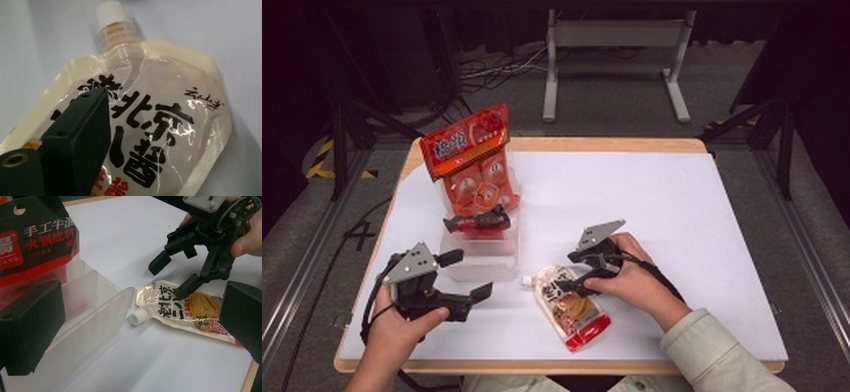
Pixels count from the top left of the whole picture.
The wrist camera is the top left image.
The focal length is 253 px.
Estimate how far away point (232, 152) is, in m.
0.111
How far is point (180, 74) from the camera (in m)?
0.121
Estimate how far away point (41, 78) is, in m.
0.145
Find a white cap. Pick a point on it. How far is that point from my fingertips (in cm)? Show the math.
Where the fingertips would meet: at (186, 100), depth ≈ 11.2 cm
White cap: at (109, 15), depth ≈ 13.3 cm
Ahead = object depth - fingertip depth = 13.3 - 11.2 = 2.1 cm
Right of the fingertips ≈ -3.9 cm
Down from the fingertips ≈ -4.4 cm
Total distance = √(ahead² + right² + down²) = √(2.1² + (-3.9)² + (-4.4)²) = 6.2 cm
